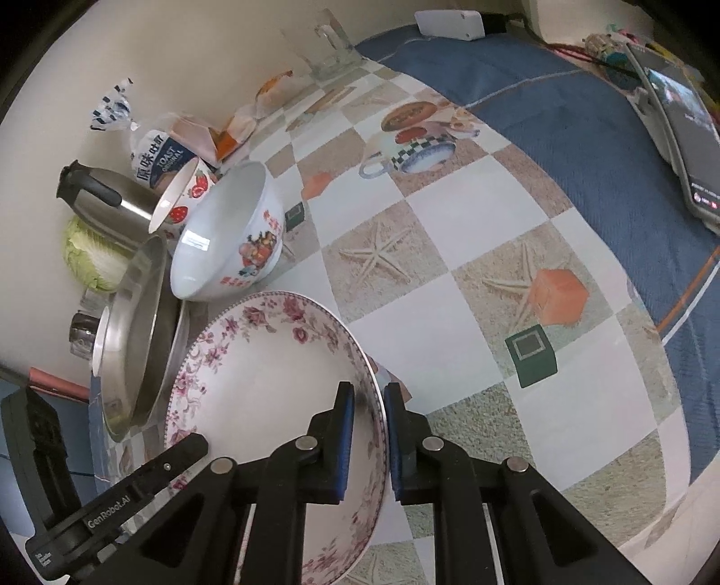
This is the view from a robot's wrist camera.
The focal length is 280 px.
[request] is the camera less than 6 cm away from pixel [470, 227]
Yes or no?
[reply] No.
[request] is the camera less than 10 cm away from pixel [434, 142]
Yes or no?
[reply] No.
[request] is the camera less than 10 cm away from pixel [185, 313]
Yes or no?
[reply] No.
[request] is the camera less than 7.7 cm away from pixel [239, 373]
Yes or no?
[reply] No.
[request] is the camera less than 40 cm away from pixel [312, 231]
Yes or no?
[reply] Yes.
